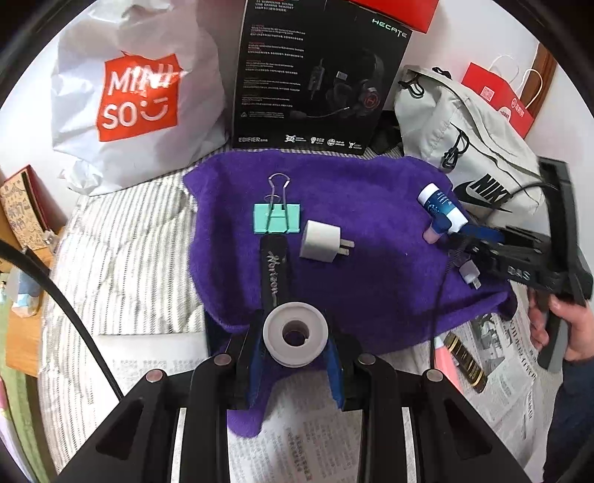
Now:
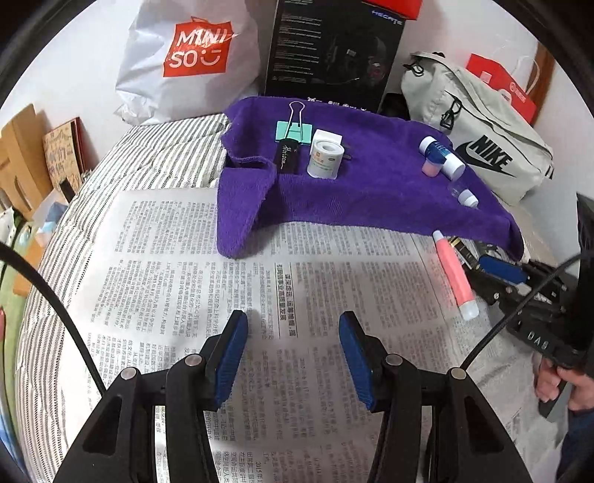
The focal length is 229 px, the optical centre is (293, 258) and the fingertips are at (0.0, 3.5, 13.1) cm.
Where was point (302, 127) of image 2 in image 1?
[287, 210]
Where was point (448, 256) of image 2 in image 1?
[445, 368]
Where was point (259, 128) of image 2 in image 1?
[234, 212]
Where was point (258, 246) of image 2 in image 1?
[263, 411]
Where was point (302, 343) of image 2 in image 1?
out of view
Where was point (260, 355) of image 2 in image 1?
out of view
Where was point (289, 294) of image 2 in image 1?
[301, 454]
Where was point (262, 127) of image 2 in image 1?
[237, 208]
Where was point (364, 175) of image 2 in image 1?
[365, 270]
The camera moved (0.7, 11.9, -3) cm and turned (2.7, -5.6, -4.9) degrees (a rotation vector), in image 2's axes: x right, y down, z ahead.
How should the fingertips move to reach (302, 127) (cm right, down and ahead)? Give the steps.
Match in image 1: (287, 210)
Lens distortion: too large to triangulate
Estimated depth ≈ 23.6 cm
Right of the camera ≈ 1.1 cm
Down from the camera ≈ -15.3 cm
From the fingertips = (right, down, depth) - fingertips = (1.1, -15.3, 23.6) - (0.0, 3.5, 13.1) = (1.1, -18.8, 10.5) cm
Between the fingers? no
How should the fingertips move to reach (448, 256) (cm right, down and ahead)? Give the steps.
Match in image 1: (445, 368)
Lens distortion: too large to triangulate
Estimated depth ≈ 16.6 cm
Right of the camera ≈ 13.5 cm
Down from the camera ≈ -0.2 cm
From the fingertips = (right, down, depth) - fingertips = (13.5, -0.2, 16.6) - (0.0, 3.5, 13.1) = (13.5, -3.7, 3.5) cm
Between the fingers? no
